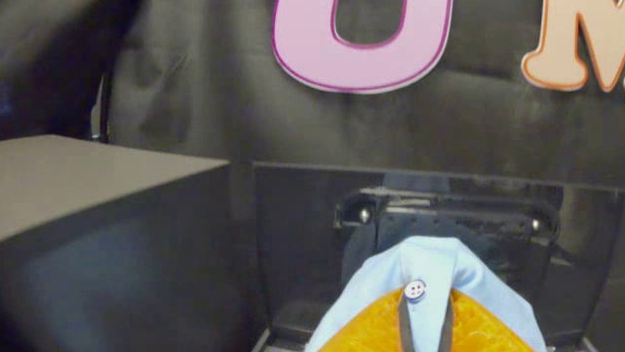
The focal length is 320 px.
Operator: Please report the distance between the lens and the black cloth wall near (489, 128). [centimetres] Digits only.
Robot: 38.0
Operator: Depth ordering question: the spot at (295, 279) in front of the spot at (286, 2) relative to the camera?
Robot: yes
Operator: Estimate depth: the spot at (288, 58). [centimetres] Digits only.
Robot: 45.4
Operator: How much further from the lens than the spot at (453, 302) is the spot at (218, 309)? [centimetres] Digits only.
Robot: 16.9
